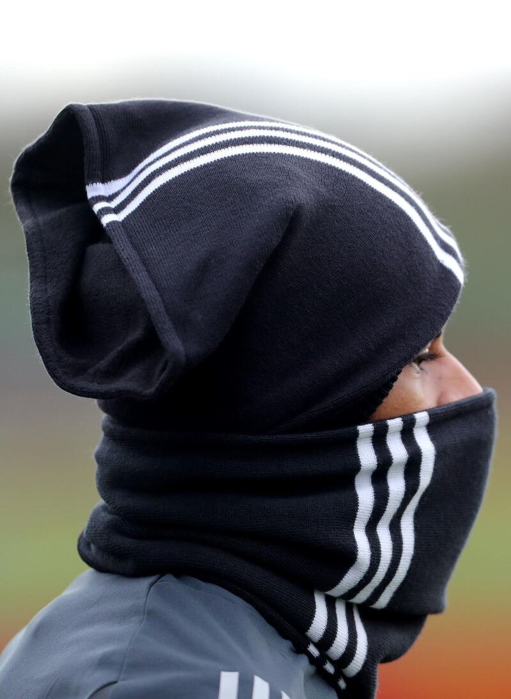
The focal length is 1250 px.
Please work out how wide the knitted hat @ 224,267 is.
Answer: 0.260 m.
